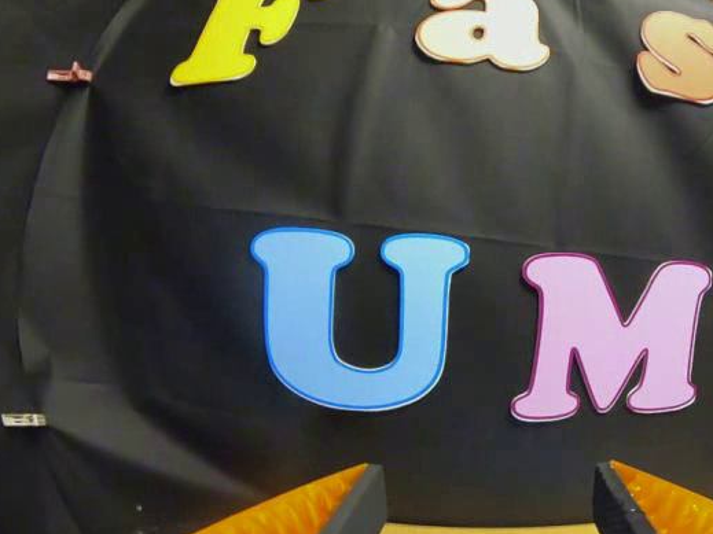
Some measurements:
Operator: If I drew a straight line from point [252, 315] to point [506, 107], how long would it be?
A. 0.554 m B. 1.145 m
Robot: A.
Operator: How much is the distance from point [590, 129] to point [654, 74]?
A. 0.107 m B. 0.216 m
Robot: B.
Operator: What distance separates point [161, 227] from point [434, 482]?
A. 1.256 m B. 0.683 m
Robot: B.
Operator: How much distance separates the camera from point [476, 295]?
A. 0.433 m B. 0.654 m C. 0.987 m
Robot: B.
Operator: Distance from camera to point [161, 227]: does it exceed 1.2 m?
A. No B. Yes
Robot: A.
